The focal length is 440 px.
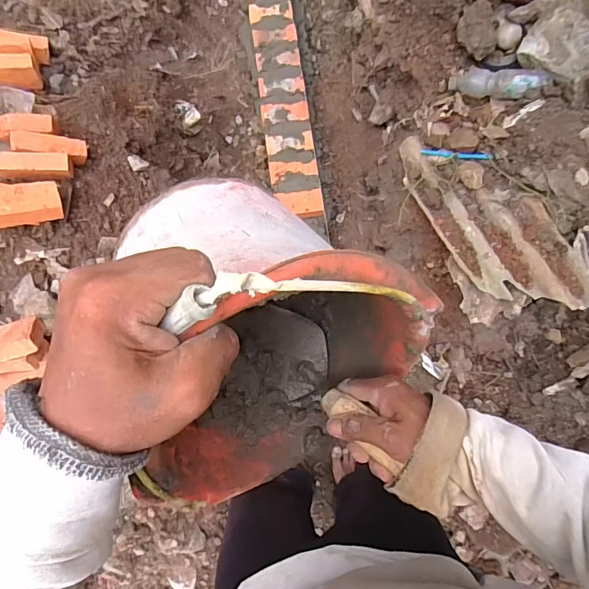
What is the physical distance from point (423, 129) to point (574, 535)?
1040 mm

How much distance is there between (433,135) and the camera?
3.666 feet

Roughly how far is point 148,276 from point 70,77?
1270mm

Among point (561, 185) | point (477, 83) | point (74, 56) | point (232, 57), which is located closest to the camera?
point (561, 185)

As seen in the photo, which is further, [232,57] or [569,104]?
[232,57]

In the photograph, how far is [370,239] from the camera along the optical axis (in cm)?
132.8

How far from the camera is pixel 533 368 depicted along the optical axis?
105.5 centimetres

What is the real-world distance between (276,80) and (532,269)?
100.5 cm

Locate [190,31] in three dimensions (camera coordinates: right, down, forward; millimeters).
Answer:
(-360, -911, 1526)

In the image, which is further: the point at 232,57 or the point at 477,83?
the point at 232,57

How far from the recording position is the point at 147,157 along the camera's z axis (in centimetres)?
117.9

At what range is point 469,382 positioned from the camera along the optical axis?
1.143 metres

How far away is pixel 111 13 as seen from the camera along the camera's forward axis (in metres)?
1.344

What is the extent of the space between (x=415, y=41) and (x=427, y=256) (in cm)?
58.6

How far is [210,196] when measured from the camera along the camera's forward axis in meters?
0.349

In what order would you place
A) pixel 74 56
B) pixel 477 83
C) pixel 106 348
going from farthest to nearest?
pixel 74 56
pixel 477 83
pixel 106 348

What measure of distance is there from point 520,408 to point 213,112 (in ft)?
4.249

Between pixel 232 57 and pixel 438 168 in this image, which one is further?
pixel 232 57

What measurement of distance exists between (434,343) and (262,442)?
85.7cm

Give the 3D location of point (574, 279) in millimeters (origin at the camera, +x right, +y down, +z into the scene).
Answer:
(586, -32, 925)

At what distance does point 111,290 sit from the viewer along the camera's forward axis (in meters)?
0.179

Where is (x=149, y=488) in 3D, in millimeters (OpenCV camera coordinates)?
(-98, 130, 296)

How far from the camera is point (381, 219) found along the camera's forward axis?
4.188 feet
